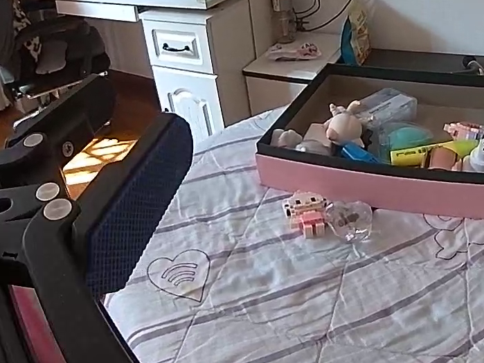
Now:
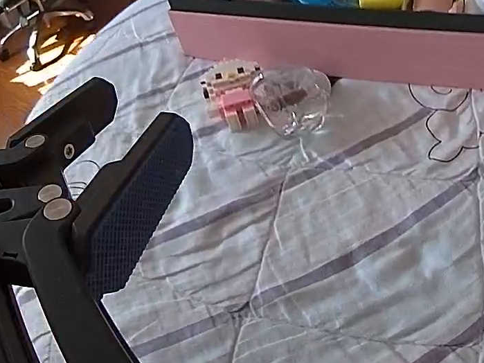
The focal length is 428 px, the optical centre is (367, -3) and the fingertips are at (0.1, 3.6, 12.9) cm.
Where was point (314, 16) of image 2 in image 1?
[360, 168]
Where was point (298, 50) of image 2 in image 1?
[348, 188]
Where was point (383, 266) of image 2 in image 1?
[408, 314]
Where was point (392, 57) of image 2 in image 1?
[413, 196]
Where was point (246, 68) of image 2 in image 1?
[317, 198]
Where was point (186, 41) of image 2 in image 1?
[267, 176]
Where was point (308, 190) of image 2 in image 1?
[360, 274]
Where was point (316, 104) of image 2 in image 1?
[365, 223]
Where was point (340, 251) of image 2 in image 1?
[382, 307]
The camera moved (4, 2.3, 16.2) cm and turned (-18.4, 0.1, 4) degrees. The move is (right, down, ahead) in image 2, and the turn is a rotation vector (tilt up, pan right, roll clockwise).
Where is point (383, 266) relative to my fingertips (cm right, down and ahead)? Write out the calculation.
In image 1: (408, 314)
Lens distortion: too large to triangulate
Depth by eye: about 17.6 cm
Right of the camera: about 0.8 cm
Down from the camera: about 12.9 cm
Offset = (right, down, depth) - fingertips = (0.8, 12.9, 17.6) - (0.1, 3.6, 12.9) = (0.7, 9.3, 4.7) cm
Between the fingers? no
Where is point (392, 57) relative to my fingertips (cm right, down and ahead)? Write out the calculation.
In image 1: (413, 196)
Lens distortion: too large to triangulate
Depth by eye: about 27.6 cm
Right of the camera = (x - centre x) * depth / focal length = (392 - 367) * 27.6 / 428 = 1.6 cm
Down from the camera = (y - centre y) * depth / focal length = (57 - (-3)) * 27.6 / 428 = 3.9 cm
Offset = (right, down, depth) - fingertips = (1.6, 3.9, 27.6) - (0.1, 3.6, 12.9) = (1.5, 0.3, 14.7) cm
Between the fingers? no
